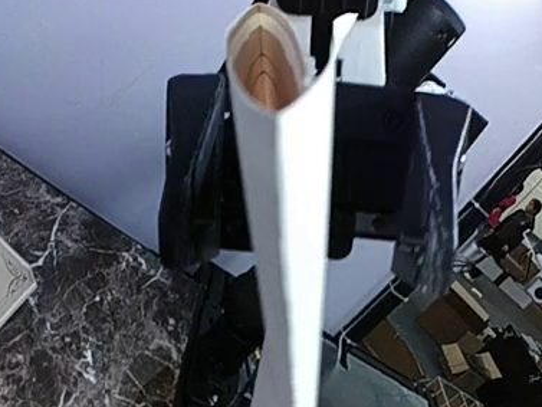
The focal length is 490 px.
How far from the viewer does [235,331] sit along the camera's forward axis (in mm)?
579

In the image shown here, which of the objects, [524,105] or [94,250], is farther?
[524,105]

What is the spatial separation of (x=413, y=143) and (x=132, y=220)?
67.0cm

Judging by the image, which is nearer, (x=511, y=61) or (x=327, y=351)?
(x=511, y=61)

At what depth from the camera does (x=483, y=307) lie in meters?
3.614

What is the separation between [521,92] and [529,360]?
306.9cm

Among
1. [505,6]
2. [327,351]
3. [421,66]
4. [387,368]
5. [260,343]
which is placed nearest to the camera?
[421,66]

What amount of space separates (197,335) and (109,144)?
0.322m

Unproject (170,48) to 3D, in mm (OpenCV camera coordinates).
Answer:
(-145, -225, 682)

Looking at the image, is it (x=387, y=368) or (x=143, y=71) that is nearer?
(x=143, y=71)

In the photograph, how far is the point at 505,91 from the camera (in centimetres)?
68.7

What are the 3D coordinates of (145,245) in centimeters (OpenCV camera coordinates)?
(-20.7, 6.7, 79.6)

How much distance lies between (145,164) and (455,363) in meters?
3.179

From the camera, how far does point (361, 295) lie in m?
0.841

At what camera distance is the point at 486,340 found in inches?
135.80

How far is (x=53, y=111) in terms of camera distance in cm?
71.5

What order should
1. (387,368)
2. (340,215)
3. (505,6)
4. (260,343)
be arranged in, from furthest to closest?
(387,368) > (505,6) > (260,343) > (340,215)

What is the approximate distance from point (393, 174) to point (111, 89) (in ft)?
2.002

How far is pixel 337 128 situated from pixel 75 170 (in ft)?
2.188

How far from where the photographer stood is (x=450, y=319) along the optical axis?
138.23 inches

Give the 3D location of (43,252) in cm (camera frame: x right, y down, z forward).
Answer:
(-28.5, 5.6, 57.2)

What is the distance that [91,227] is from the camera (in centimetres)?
67.8

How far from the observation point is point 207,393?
555 mm
